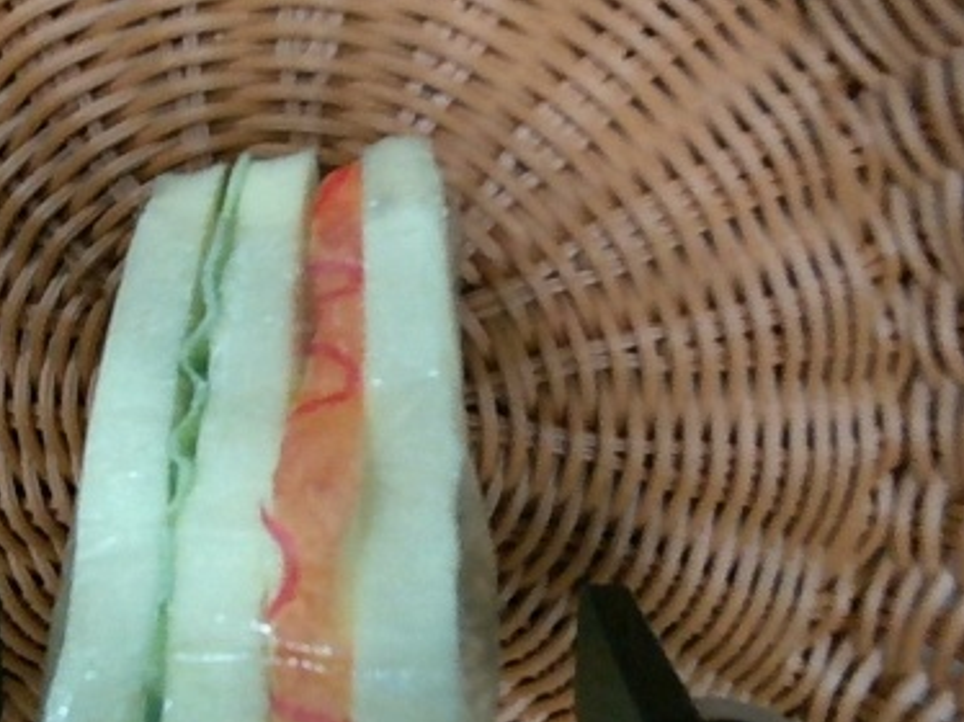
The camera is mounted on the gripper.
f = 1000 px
[request] distance gripper fingertips→the sandwich near <274, 529>?
[1] 0.4 inches
[2] 1.1 inches
[3] 1.9 inches
[4] 0.6 inches
[reply] 3
